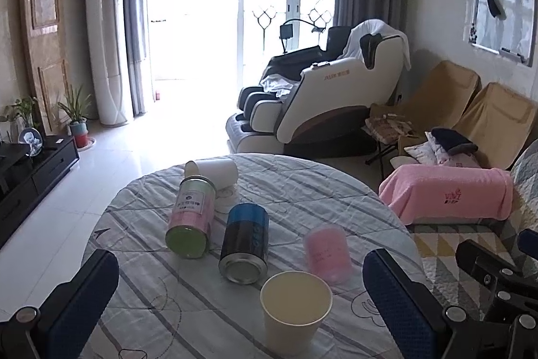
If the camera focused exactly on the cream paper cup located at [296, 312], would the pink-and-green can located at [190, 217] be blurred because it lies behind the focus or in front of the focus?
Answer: Behind the focus.
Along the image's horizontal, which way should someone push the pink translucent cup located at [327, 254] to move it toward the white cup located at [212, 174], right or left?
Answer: Left.
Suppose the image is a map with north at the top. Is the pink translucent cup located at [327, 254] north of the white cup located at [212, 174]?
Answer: No.
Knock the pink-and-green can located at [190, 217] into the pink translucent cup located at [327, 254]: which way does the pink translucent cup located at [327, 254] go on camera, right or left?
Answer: Right.
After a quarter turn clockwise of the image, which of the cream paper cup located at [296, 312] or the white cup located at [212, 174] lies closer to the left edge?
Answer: The cream paper cup.
